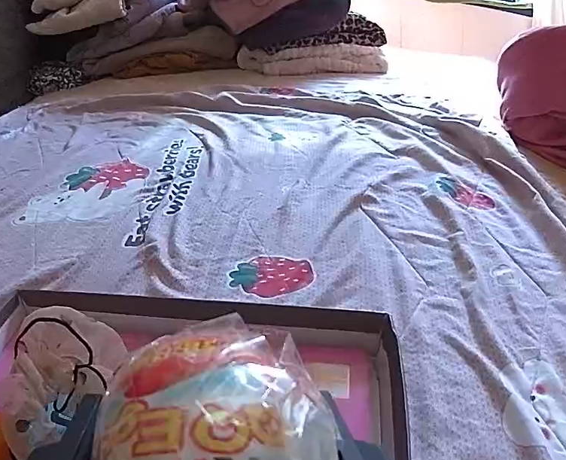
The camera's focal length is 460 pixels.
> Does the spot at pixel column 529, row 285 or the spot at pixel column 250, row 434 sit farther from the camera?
The spot at pixel column 529, row 285
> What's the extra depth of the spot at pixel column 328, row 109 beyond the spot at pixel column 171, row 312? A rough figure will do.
44 centimetres
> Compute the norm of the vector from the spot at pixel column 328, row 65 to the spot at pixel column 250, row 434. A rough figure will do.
112 centimetres
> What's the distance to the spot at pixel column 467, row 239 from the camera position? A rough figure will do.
45 centimetres
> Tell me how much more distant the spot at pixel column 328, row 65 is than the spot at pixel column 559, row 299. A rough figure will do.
72 centimetres
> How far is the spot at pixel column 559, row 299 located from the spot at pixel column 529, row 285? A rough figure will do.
3 centimetres
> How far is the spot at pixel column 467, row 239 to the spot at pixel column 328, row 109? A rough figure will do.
40 centimetres
